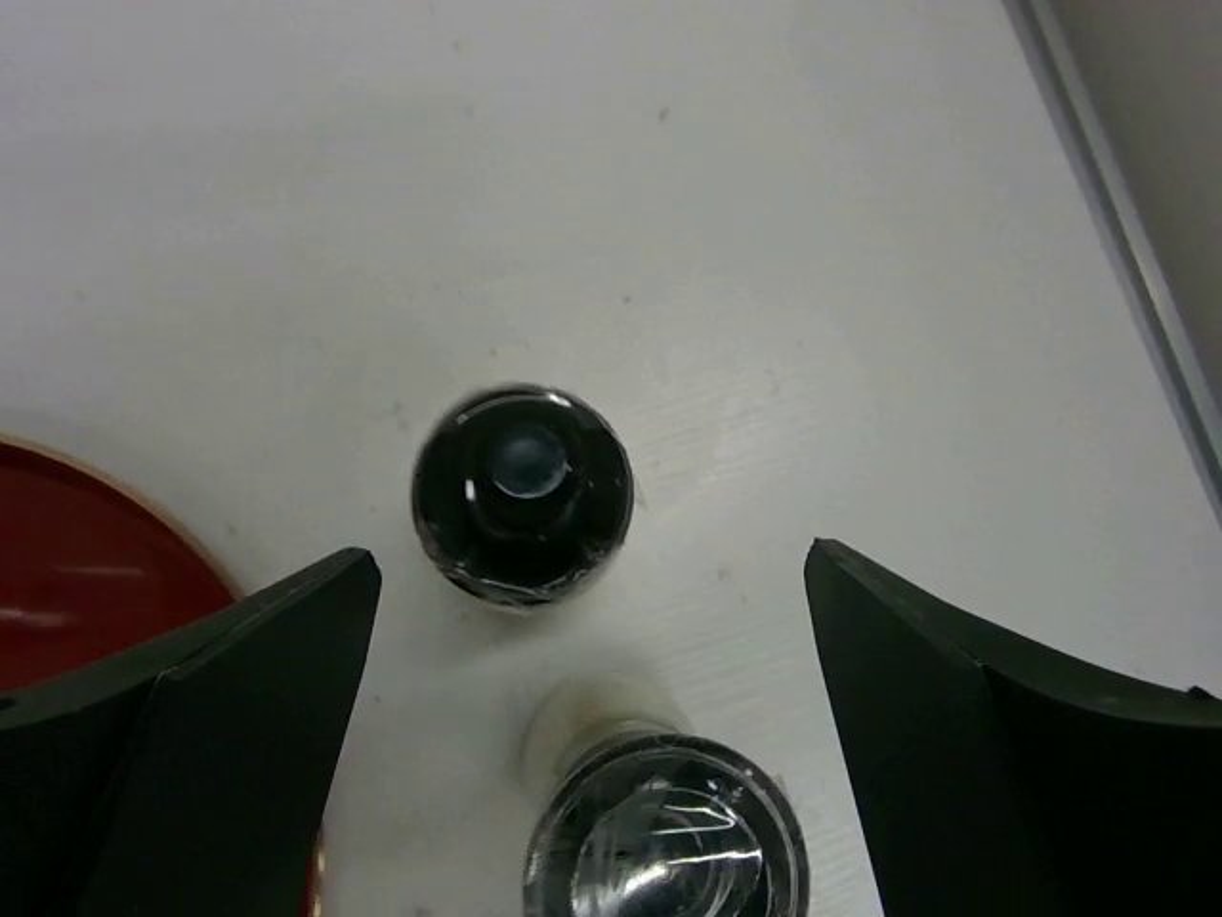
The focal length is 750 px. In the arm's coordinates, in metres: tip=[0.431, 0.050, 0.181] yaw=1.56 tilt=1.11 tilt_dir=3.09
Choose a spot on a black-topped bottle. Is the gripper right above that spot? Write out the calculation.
Black-topped bottle: at (524, 476)
Where the gripper would land: (580, 581)
Gap right in the image ≈ -0.014 m
Gap up in the image ≈ 0.025 m
Image right, in the arm's axes = (cos(yaw), sin(yaw)) = (cos(1.56), sin(1.56)) = (0.011, 1.000)
Image up, in the arm's axes = (-sin(yaw), cos(yaw)) = (-1.000, 0.011)
Move = gap right × image right + gap up × image up = -0.014 × (0.011, 1.000) + 0.025 × (-1.000, 0.011) = (-0.025, -0.014) m
Target = tip + move = (0.431, 0.050) + (-0.025, -0.014) = (0.406, 0.036) m
Length of the move = √((-0.025)² + (-0.014)²) = 0.029 m
Lined up (within 0.02 m)? 0.029 ≥ 0.02, so no
